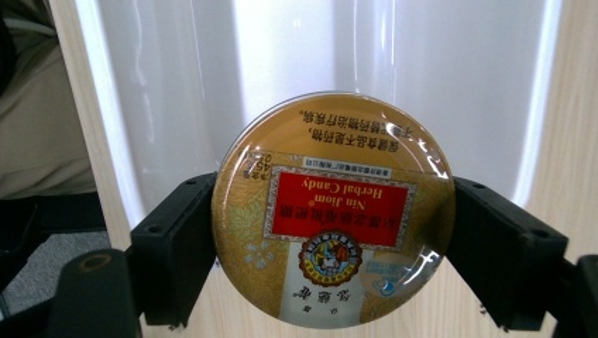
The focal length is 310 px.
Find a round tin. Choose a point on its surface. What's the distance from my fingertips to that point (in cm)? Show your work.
Where the fingertips would meet: pixel (322, 186), depth ~ 11.2 cm
Round tin: pixel (333, 200), depth ~ 8.3 cm
Forward = object depth - fingertip depth = 8.3 - 11.2 = -2.9 cm
Right of the fingertips ~ 0.1 cm
Down from the fingertips ~ 0.2 cm
Straight-line distance = sqrt(forward**2 + right**2 + down**2) = sqrt((-2.9)**2 + 0.1**2 + 0.2**2) = 2.9 cm
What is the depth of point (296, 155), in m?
0.081
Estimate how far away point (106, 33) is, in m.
0.218
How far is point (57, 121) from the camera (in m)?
0.293
